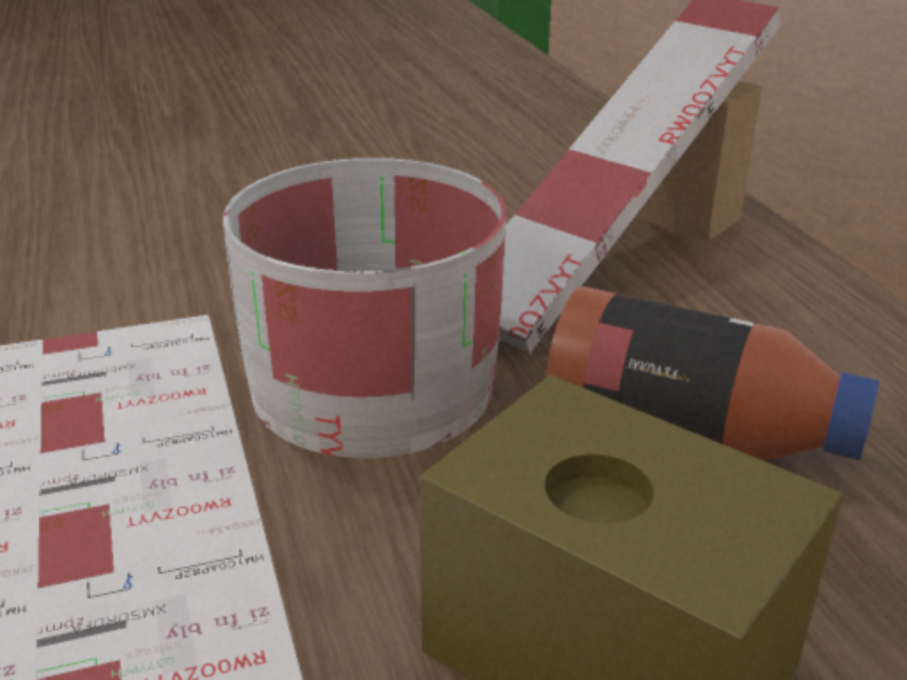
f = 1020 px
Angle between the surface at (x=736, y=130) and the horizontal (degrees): 90
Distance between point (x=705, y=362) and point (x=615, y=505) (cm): 10.9
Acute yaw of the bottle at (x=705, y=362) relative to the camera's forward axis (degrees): 65
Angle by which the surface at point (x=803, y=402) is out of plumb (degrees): 30
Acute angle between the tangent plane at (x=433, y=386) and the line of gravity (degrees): 3
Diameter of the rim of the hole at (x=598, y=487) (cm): 2.9
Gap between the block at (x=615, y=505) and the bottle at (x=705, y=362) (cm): 5.7
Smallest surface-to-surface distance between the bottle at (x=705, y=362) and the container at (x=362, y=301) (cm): 2.4
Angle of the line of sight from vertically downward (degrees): 59
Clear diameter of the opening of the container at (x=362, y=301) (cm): 10.4
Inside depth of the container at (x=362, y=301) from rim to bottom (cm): 7.6
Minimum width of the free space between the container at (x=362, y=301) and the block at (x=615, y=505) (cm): 6.1
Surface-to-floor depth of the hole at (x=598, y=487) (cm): 0.8
